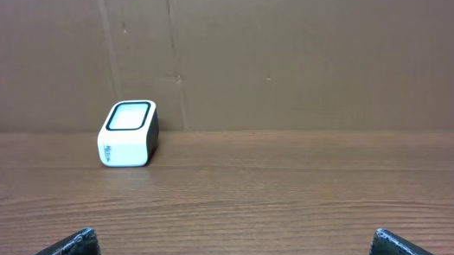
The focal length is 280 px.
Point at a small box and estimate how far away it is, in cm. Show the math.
Position in the image: (128, 134)
Edge pixels: (99, 133), (158, 133)
Size in the image = 158 - 99 = 59 px
Real size: about 10.9 cm
Distance = focal length * real size / size in the image = 280 * 10.9 / 59 = 51.7 cm
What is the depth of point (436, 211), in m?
0.38
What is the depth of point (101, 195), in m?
0.44
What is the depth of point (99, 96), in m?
0.65
